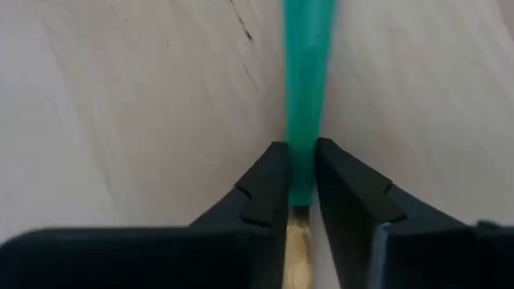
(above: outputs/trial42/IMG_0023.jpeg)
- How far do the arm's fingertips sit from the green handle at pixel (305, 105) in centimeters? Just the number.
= 2.5
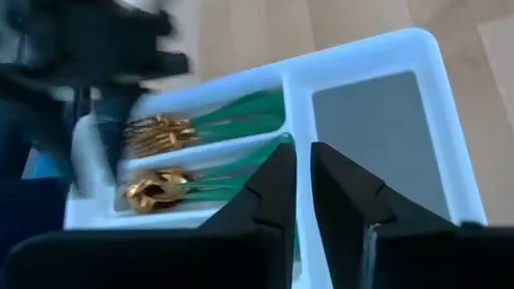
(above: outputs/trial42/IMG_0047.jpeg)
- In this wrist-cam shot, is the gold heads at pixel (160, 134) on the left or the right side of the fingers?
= left
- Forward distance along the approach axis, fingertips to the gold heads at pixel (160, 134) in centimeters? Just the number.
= 24.3
